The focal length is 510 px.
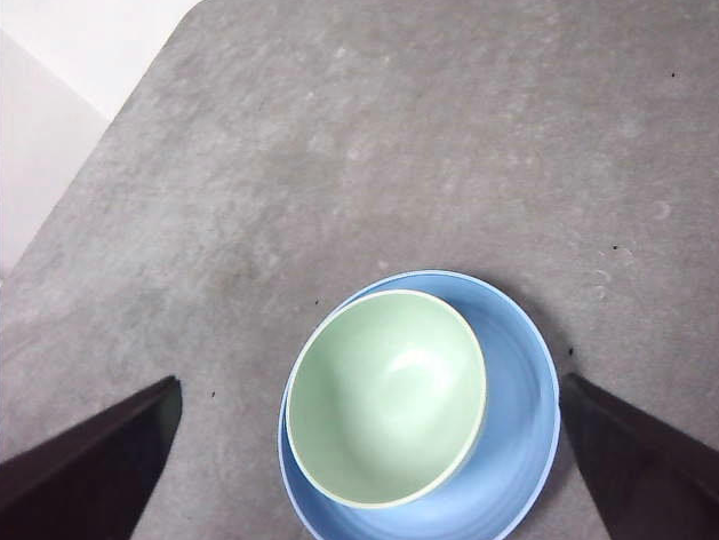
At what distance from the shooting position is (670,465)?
0.267 ft

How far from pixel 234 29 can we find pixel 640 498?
851mm

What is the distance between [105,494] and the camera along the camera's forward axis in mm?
95

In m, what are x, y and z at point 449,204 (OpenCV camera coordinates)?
(0.077, -0.056, 0.436)

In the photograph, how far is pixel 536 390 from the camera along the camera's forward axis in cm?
31.9

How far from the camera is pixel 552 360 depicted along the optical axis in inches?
13.19

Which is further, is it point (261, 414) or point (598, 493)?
point (261, 414)

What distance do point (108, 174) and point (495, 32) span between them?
1.852ft

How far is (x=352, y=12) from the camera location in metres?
0.660

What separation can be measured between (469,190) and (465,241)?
51 millimetres

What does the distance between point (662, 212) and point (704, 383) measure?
11.9cm

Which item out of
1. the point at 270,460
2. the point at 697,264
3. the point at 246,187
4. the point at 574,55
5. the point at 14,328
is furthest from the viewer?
the point at 14,328

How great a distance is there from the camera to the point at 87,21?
0.973 meters

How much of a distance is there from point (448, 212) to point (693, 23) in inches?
9.67

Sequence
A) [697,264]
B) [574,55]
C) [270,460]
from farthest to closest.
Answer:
[574,55], [270,460], [697,264]

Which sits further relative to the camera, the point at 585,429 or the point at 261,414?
the point at 261,414

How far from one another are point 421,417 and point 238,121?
46.2cm

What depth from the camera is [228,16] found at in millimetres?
833

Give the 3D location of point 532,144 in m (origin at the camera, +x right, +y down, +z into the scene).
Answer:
(0.143, -0.104, 0.425)

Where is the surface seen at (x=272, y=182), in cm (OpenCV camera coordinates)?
(-9.5, -9.6, 56.6)

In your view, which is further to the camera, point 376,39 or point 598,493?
point 376,39

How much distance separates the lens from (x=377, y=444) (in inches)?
14.39

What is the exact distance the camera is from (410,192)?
0.463 m
